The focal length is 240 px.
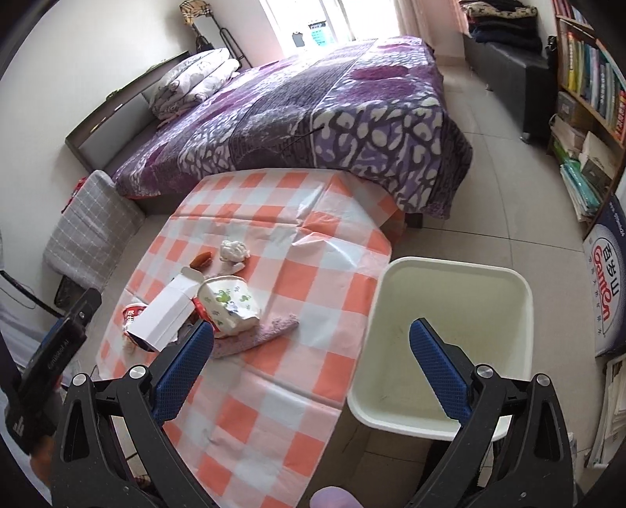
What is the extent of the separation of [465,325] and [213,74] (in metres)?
2.093

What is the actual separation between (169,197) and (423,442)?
1331mm

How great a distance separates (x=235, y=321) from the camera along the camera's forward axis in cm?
29.7

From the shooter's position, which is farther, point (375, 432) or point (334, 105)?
point (334, 105)

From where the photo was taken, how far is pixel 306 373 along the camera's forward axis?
0.273m

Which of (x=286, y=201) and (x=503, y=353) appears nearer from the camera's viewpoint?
(x=503, y=353)

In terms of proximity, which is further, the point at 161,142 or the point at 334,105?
the point at 161,142

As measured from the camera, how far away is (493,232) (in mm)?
550

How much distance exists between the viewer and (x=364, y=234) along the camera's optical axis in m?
0.389

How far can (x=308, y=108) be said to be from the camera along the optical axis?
0.510m

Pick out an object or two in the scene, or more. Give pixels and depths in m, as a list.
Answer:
- white bin (450, 273): 0.293 m

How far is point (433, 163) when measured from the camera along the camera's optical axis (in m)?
0.408

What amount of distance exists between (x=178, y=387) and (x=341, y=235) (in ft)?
1.135

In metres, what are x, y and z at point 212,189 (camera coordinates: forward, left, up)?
(0.604, 0.275, 0.180)

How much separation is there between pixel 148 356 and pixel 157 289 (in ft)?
0.512

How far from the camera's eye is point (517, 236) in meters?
0.510

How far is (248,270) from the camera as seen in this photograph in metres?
0.400

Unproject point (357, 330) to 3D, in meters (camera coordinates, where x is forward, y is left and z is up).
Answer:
(0.278, -0.053, -0.091)
